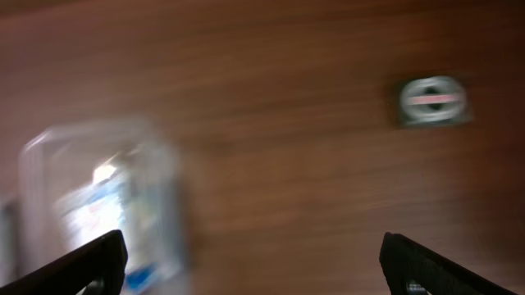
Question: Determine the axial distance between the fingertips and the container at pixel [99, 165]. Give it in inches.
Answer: 10.1

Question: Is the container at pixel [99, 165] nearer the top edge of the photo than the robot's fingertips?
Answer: yes

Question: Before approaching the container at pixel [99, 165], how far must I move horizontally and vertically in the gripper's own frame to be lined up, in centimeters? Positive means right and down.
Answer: -22.9, 10.9

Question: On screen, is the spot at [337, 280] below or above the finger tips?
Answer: below

